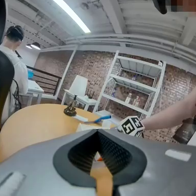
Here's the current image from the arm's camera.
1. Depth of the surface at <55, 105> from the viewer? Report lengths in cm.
60.8 centimeters
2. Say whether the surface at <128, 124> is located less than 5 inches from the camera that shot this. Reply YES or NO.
NO
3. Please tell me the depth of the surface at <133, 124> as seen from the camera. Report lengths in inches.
10.0 inches
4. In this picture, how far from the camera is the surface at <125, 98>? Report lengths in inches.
81.7 inches
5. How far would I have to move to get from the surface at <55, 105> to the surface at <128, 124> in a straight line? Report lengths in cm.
58.1 centimeters
